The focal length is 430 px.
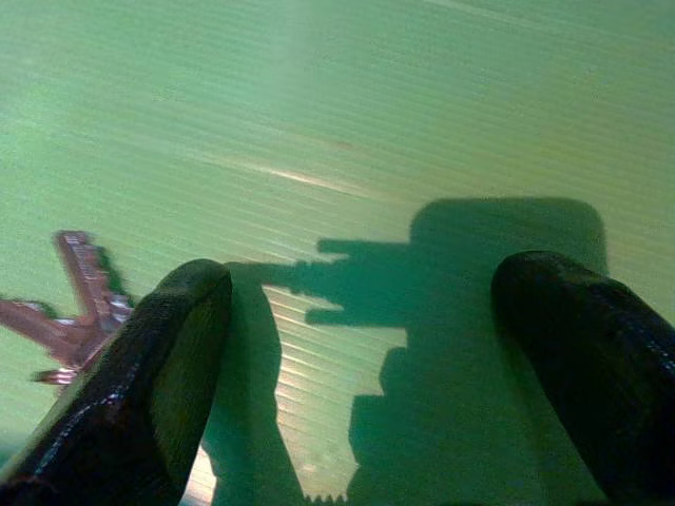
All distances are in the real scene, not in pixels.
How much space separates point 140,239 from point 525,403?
0.330 ft

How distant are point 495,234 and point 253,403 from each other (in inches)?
2.85

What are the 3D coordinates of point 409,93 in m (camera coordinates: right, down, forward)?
(0.019, -0.043, 0.117)

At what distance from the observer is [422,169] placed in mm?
115

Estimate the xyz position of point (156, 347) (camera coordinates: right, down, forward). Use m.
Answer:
(-0.027, 0.015, 0.064)

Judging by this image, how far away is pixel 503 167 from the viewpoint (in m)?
0.113

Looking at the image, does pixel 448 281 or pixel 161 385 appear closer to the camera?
pixel 161 385

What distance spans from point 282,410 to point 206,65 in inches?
3.80

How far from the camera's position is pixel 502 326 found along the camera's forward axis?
0.100m

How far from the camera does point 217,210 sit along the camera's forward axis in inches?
4.37

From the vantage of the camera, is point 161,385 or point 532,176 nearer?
point 161,385

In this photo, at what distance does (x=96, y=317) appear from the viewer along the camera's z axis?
10.8cm

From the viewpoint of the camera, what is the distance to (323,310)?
0.351 ft

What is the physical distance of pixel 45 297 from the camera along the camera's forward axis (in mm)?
110

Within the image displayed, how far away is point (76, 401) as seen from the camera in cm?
6.0

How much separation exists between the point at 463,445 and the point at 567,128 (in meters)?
0.085

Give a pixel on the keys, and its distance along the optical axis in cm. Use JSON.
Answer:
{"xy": [87, 333], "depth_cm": 10.8}

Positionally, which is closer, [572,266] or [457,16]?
[572,266]
